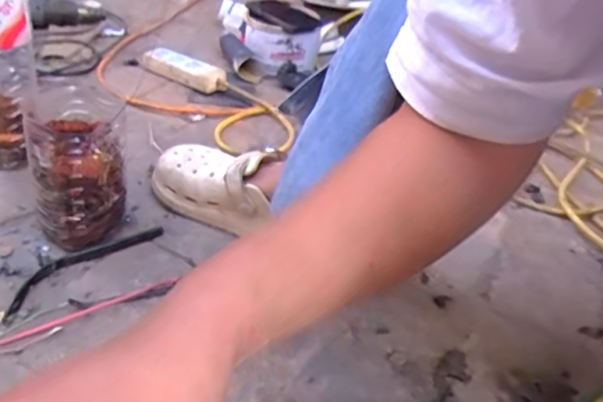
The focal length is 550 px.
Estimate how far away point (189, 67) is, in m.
0.969
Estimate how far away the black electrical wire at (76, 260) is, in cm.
58.6
